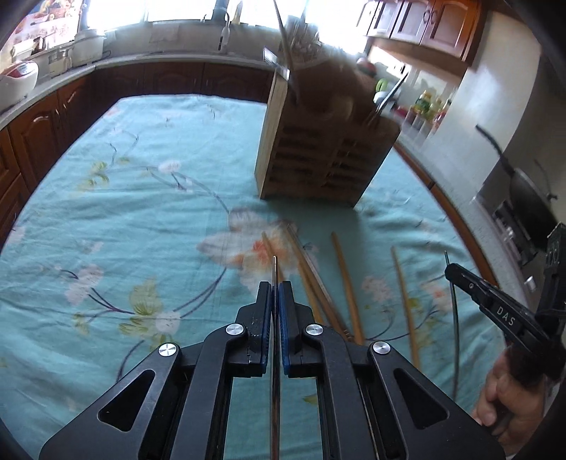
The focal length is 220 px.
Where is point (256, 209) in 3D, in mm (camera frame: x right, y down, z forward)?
(-18, -25, 241)

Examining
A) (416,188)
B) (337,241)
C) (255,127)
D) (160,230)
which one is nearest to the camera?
(160,230)

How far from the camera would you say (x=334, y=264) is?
217 mm

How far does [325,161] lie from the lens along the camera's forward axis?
22.9cm

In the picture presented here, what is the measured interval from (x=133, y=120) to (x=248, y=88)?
920 millimetres

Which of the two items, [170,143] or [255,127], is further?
[255,127]

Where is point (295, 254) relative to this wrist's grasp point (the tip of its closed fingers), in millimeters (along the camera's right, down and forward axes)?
(22, -13, 83)

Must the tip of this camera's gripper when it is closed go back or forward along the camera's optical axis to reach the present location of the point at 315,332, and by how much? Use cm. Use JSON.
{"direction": "back", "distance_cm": 5.6}

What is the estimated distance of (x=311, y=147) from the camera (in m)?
0.212

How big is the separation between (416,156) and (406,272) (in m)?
0.463

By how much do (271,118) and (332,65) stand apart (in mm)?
103

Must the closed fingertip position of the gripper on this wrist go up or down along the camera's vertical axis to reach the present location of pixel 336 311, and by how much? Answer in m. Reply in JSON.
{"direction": "down", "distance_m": 0.036}

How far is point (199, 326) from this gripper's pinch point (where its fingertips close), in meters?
0.067

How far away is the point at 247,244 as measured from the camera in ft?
0.683

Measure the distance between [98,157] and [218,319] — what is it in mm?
289

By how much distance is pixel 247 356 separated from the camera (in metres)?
0.067

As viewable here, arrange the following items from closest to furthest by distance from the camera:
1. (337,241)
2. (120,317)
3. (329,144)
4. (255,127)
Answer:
(120,317), (329,144), (337,241), (255,127)

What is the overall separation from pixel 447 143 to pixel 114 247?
3.551 ft

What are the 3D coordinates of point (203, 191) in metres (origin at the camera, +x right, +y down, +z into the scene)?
(-0.079, -0.046, 0.239)

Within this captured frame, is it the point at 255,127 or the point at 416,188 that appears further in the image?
the point at 416,188

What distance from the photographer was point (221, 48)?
107.2cm

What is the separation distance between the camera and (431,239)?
0.300 metres

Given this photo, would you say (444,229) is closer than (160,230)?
No

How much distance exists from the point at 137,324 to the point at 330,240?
208mm

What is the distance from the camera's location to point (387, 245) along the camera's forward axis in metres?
0.262

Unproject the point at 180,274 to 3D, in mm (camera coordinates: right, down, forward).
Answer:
(-76, 35, 169)

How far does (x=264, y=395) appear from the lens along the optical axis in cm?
12.3
